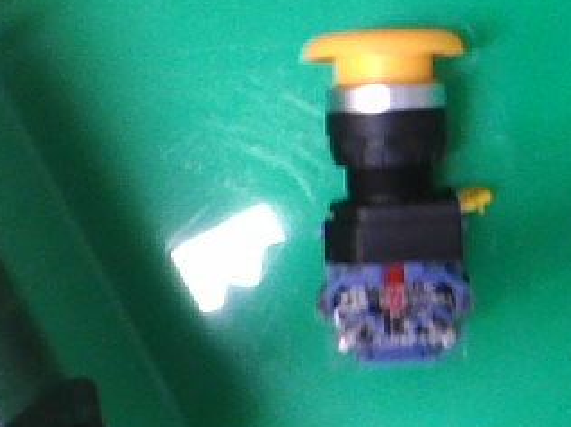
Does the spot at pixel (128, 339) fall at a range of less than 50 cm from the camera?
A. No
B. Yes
B.
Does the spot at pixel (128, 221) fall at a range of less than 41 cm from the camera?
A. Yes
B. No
A.
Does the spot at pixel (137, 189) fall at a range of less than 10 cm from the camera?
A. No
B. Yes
A.
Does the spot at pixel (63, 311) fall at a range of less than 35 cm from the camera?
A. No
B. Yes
B.
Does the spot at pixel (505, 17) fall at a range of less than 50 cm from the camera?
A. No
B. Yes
B.
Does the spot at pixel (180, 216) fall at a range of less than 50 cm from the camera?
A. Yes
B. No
A.
